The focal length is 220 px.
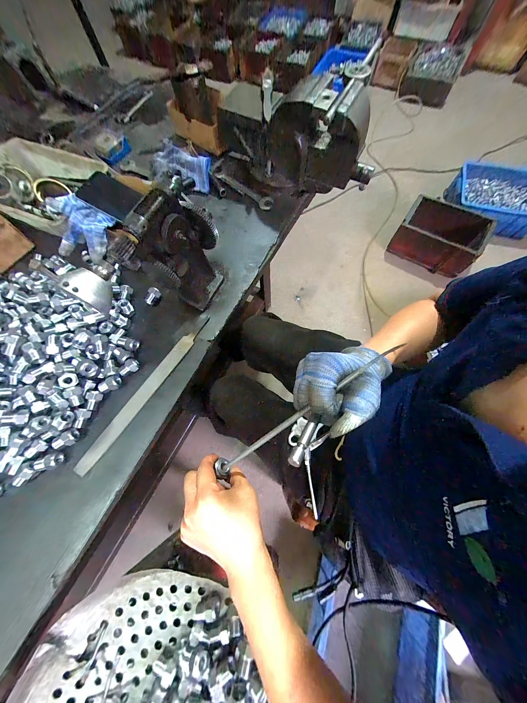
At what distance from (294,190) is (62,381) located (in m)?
0.582

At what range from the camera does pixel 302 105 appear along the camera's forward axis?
0.363 meters

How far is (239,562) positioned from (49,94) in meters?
1.066

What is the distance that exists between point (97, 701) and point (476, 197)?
2044mm

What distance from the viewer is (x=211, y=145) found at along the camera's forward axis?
0.536 metres

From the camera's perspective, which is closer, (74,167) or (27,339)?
(27,339)

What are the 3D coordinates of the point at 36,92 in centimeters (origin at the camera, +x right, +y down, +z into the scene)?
(-55.7, -63.3, 54.8)

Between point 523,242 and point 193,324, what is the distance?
1.963m

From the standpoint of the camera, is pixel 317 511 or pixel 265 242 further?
pixel 265 242

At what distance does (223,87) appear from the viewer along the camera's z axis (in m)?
0.539

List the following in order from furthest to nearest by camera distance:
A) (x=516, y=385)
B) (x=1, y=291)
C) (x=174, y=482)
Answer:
(x=174, y=482)
(x=1, y=291)
(x=516, y=385)

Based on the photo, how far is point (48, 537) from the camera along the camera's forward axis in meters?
0.313

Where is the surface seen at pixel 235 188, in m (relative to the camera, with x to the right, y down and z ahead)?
(-0.065, -0.378, 0.517)

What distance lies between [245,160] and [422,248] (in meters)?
0.999

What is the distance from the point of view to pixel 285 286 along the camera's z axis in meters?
1.114

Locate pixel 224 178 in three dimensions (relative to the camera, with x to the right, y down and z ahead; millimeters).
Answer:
(-92, -405, 524)

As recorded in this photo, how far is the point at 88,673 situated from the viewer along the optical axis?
0.294 metres

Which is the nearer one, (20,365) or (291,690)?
(291,690)

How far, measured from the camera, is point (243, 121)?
0.436 m

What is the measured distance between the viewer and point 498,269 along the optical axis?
276 mm

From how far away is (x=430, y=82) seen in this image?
1.548 metres

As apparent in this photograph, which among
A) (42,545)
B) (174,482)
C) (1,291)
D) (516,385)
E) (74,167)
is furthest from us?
(174,482)

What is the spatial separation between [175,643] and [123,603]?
88mm
